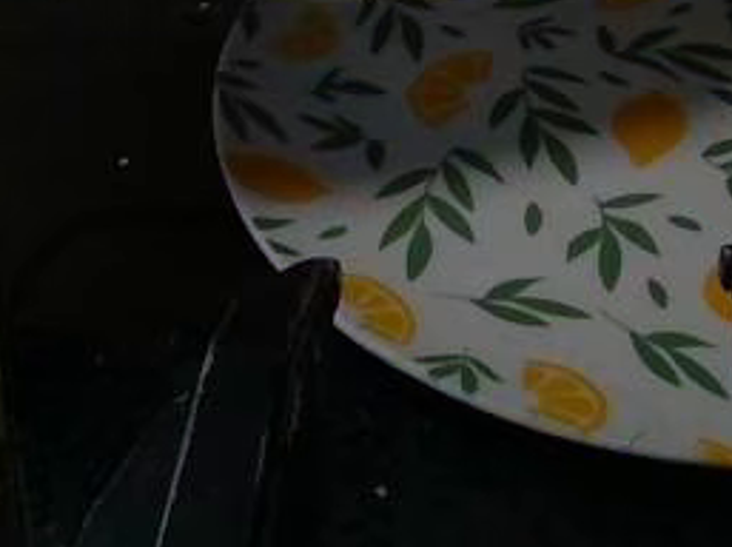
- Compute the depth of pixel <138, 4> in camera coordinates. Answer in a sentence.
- Pixel <138, 4> sits 10.8 inches from the camera.
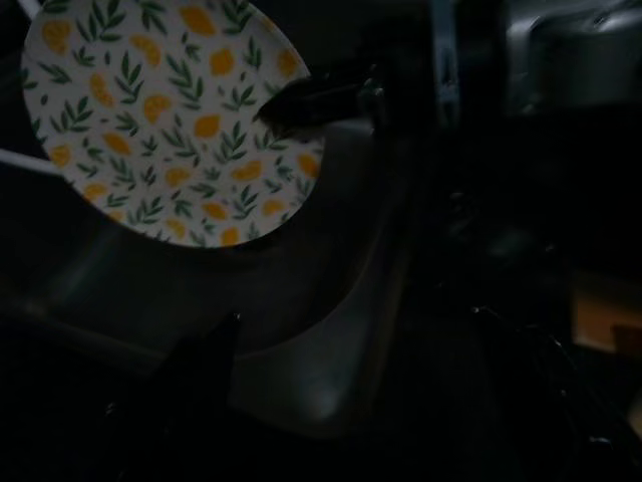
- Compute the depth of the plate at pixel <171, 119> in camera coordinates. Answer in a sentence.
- The plate at pixel <171, 119> sits 9.8 inches from the camera.
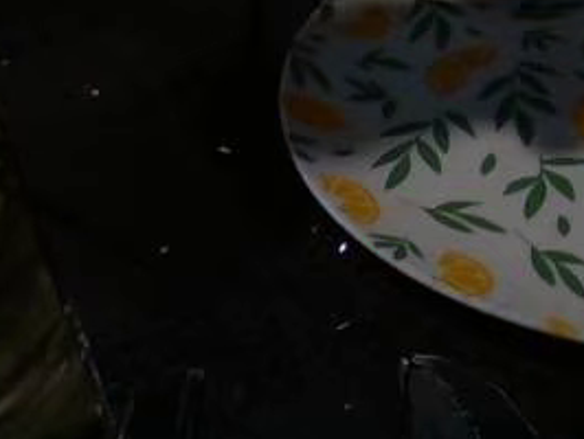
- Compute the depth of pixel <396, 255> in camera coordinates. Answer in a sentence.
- Pixel <396, 255> sits 7.9 inches from the camera.
